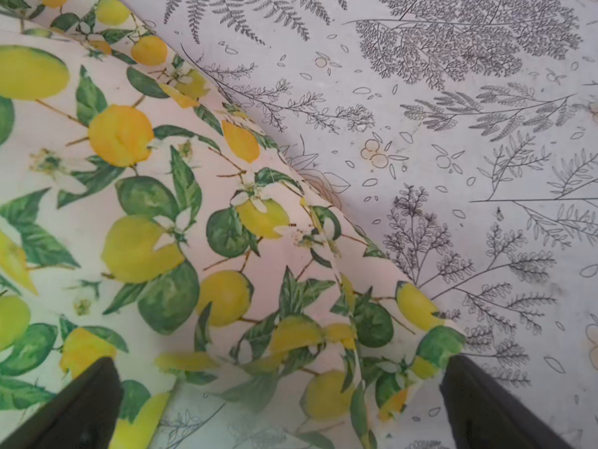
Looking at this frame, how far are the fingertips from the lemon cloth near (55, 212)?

86 mm.

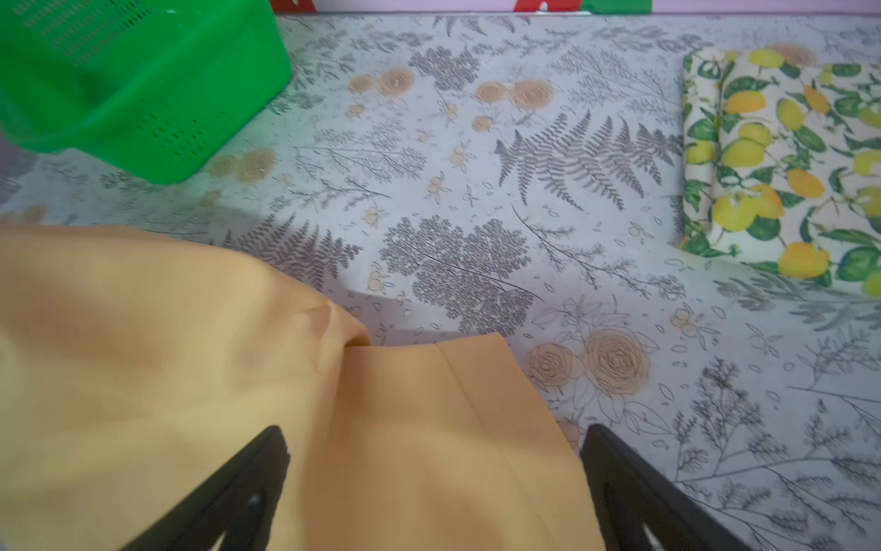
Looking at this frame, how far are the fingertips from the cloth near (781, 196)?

260 mm.

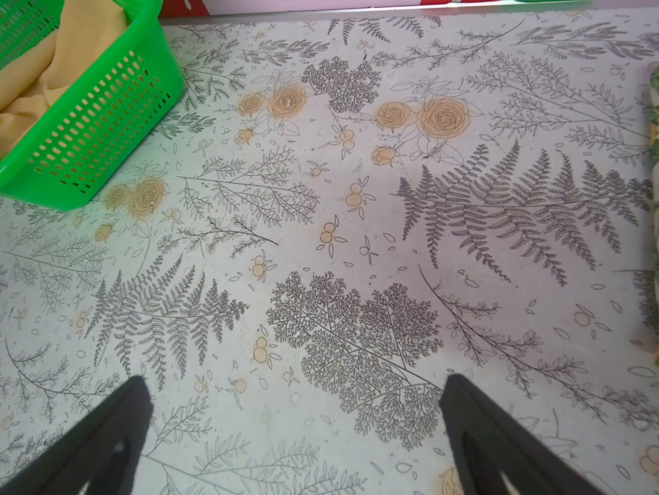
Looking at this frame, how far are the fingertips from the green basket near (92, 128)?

304 mm.

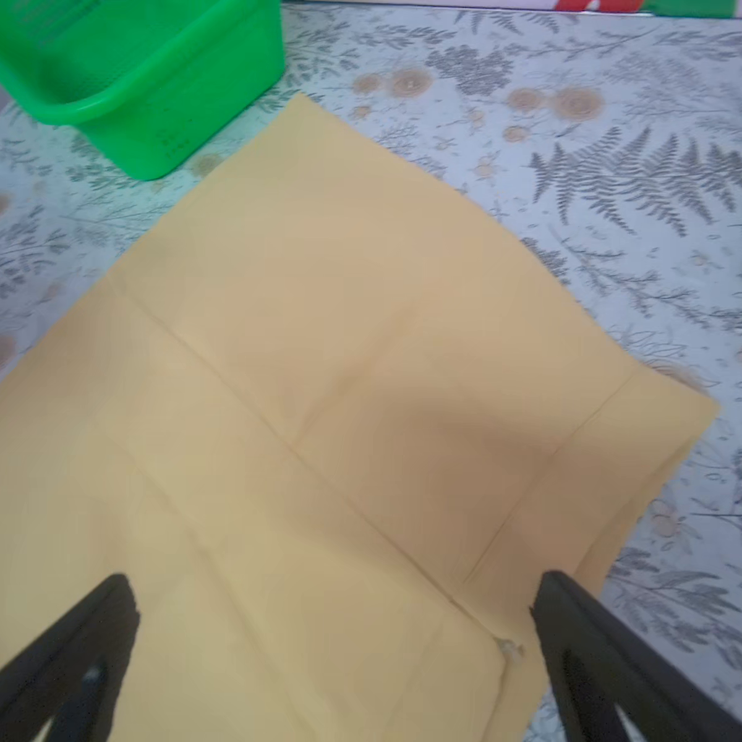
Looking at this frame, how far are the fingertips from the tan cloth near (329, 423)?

182 mm.

